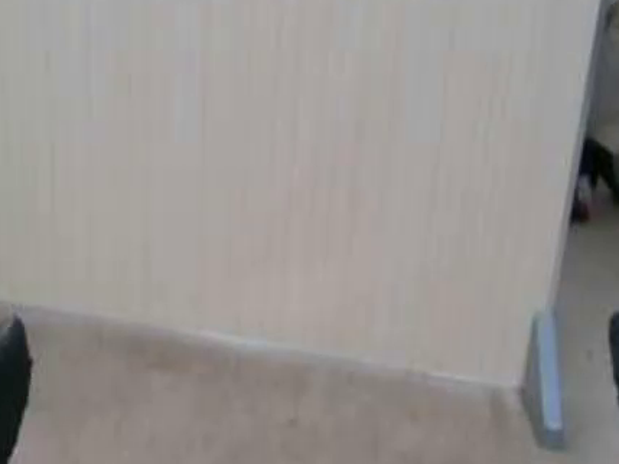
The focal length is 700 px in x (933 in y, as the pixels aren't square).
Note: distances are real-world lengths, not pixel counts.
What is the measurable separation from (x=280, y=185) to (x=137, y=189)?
0.779ft

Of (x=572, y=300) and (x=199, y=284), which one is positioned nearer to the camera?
(x=199, y=284)

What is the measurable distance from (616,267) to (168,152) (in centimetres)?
113.8

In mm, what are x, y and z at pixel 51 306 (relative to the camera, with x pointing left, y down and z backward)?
(456, 98, -1201)

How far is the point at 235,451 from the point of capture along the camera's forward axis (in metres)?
0.930

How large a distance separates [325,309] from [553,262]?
0.360 metres

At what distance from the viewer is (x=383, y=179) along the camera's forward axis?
3.605ft

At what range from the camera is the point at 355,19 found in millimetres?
1057

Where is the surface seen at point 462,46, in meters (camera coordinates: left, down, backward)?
(-0.220, -0.198, -1.048)

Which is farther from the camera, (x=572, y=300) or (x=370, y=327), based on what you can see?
(x=572, y=300)

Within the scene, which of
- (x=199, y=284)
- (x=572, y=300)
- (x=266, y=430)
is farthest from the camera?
(x=572, y=300)

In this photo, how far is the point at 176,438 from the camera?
37.01 inches

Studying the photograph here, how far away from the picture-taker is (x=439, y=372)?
1155 mm

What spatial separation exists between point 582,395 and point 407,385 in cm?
29.8

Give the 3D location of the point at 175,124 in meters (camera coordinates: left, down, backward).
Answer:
(0.214, -0.126, -1.117)

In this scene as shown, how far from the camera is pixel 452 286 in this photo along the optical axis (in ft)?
3.683

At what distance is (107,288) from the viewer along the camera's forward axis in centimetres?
118.3

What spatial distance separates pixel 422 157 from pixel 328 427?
0.340 meters

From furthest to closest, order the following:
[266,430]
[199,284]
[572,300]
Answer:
[572,300]
[199,284]
[266,430]

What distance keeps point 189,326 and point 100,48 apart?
14.47 inches

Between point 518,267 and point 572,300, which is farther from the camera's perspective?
point 572,300

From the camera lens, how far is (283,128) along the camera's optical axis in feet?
3.607

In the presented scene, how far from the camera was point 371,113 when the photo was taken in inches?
42.55
